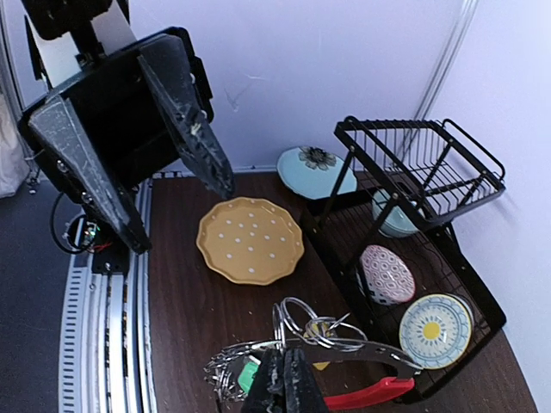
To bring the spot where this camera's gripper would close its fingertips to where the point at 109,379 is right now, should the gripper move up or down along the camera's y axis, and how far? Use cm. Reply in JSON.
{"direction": "down", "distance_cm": 20.2}

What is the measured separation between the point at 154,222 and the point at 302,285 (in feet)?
1.006

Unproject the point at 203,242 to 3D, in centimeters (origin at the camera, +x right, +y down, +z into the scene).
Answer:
(-13.6, 6.9, 51.2)

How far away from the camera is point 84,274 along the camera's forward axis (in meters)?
0.424

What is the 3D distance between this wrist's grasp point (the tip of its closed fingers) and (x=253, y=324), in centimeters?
37.3

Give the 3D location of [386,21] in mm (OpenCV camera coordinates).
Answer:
(239, -407, 536)

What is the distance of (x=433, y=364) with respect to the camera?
0.374 meters

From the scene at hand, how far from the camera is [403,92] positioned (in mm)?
693

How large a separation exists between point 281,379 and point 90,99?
5.24 inches

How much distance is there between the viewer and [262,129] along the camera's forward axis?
2.232 ft

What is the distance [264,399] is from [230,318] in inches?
15.96

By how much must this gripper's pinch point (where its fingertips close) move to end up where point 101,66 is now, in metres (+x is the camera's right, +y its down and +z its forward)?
(-0.080, -0.115, 0.011)

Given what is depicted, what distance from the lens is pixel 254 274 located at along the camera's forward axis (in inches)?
19.24

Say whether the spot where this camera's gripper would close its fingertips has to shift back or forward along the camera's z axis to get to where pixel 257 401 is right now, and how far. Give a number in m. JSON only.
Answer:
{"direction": "back", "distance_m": 0.031}

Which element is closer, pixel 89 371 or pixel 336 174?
pixel 89 371

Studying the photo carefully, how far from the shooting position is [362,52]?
0.589m

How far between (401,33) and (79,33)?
0.679 m

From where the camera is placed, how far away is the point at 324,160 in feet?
2.434

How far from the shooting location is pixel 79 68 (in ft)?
0.380

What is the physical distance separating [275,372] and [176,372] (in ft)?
1.235

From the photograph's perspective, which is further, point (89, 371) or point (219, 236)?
point (219, 236)

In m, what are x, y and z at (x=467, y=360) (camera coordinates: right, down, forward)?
(0.317, 0.263, 0.372)

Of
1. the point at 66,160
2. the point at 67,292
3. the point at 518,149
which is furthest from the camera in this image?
the point at 518,149

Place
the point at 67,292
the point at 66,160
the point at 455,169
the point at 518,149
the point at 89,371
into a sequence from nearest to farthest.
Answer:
1. the point at 66,160
2. the point at 89,371
3. the point at 67,292
4. the point at 518,149
5. the point at 455,169

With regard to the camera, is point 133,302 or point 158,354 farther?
point 133,302

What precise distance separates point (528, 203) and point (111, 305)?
81.0 centimetres

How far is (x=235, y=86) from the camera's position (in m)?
0.586
